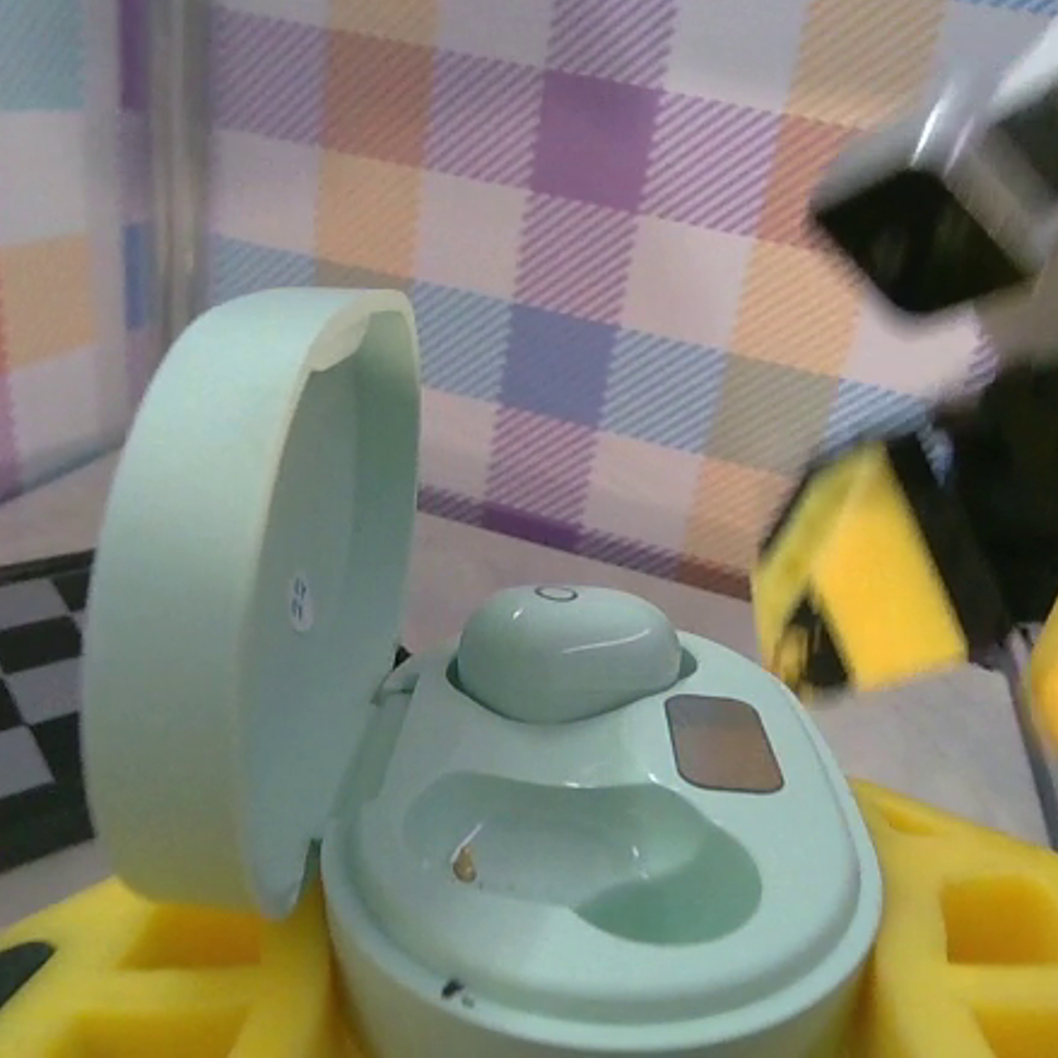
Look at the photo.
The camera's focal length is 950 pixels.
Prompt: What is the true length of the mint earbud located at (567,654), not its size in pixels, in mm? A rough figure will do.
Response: Approx. 20 mm

